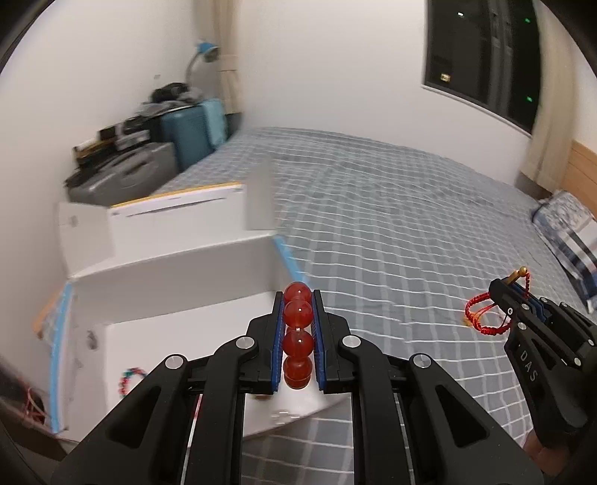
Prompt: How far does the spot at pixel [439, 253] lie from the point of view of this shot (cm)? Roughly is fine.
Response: 51 cm

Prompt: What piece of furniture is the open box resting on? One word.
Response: Bed

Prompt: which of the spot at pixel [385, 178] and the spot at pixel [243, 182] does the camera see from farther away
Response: The spot at pixel [385, 178]

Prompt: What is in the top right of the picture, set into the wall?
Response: It is a dark window with a curtain beside it.

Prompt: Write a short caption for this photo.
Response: A gripper holds a string of red beads above an open box on a bed.

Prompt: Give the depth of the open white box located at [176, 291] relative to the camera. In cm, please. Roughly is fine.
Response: 31 cm

